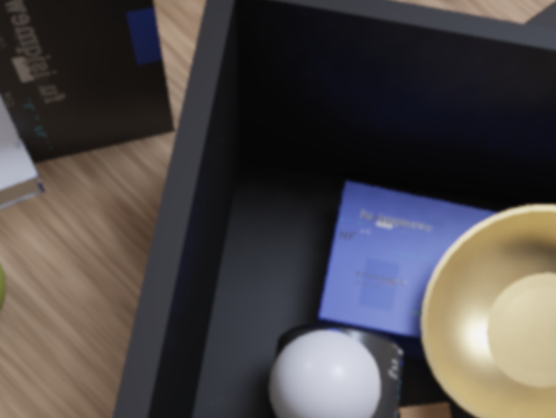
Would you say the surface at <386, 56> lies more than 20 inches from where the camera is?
no
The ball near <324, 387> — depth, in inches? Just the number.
14.4
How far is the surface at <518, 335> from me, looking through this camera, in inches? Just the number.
18.1
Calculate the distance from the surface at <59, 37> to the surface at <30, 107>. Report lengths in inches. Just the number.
2.5
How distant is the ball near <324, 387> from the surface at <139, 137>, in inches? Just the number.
10.4
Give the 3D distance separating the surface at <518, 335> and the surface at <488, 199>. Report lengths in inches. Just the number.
4.9
